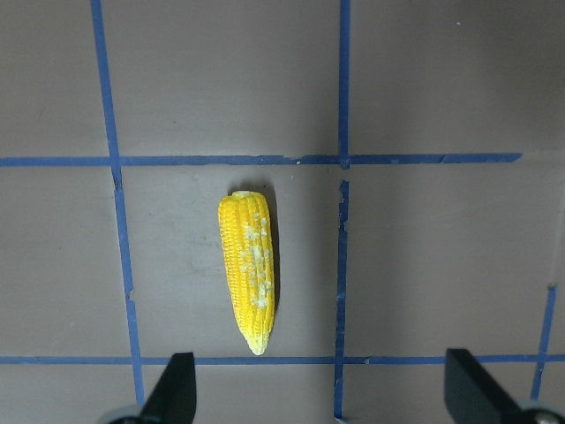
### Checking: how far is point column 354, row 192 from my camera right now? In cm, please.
about 43.6 cm

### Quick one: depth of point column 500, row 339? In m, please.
about 0.480 m

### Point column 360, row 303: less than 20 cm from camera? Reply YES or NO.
NO

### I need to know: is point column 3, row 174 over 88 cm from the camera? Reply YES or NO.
NO

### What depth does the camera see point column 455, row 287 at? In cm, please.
about 46.3 cm

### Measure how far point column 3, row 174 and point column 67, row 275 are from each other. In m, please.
about 0.126 m

